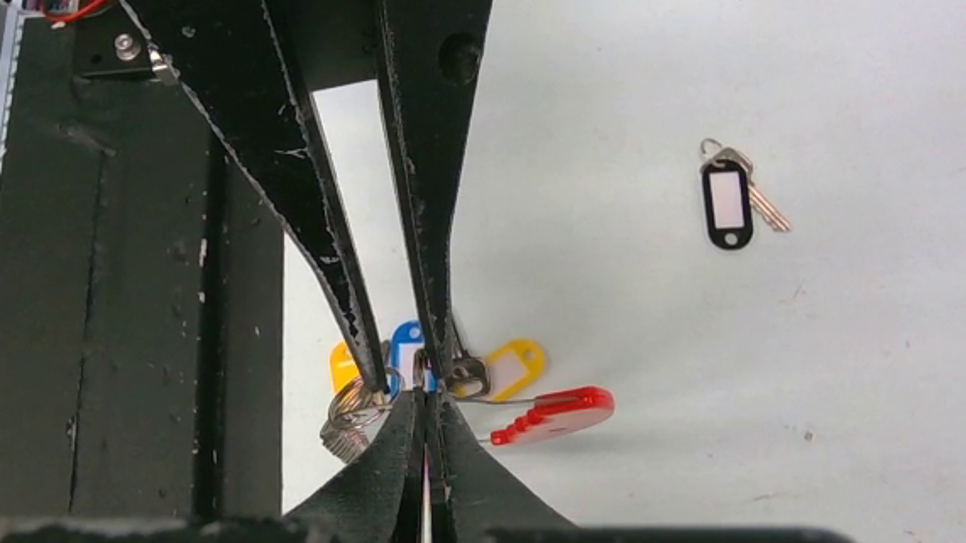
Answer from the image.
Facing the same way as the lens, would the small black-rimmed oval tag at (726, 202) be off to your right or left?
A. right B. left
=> A
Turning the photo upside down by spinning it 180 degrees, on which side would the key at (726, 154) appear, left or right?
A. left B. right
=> A
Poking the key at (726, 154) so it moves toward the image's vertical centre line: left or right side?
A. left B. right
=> B
